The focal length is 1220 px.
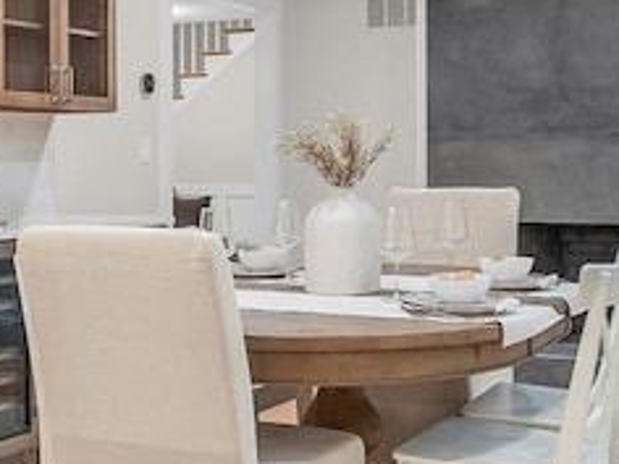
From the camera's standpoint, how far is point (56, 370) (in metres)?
2.44

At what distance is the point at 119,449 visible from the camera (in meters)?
2.42

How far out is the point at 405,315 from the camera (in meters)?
2.76

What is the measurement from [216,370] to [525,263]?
1.51 m

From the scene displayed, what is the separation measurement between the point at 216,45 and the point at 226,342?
734 cm

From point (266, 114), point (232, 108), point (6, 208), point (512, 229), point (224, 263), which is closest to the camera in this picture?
point (224, 263)

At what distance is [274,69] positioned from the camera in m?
7.44

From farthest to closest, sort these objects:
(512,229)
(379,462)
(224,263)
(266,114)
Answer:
(266,114), (512,229), (379,462), (224,263)

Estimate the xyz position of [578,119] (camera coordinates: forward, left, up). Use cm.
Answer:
(601, -132, 56)

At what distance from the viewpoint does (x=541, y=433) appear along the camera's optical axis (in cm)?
306

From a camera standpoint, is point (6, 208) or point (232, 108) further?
point (232, 108)

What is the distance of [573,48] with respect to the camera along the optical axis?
5.99 meters

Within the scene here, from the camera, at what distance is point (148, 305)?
7.48 feet

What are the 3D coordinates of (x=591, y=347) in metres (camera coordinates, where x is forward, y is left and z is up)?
(2.70, -0.61, -0.25)

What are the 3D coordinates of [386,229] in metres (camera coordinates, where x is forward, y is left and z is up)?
(3.33, -0.21, 0.01)

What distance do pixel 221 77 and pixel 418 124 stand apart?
2955mm

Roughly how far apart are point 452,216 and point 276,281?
0.60 m

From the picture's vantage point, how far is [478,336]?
8.40 ft

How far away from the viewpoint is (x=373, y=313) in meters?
2.82

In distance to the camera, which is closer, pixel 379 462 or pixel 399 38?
pixel 379 462

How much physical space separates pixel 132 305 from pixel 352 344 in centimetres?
48

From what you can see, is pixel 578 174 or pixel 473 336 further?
pixel 578 174

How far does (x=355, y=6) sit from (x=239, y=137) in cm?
182
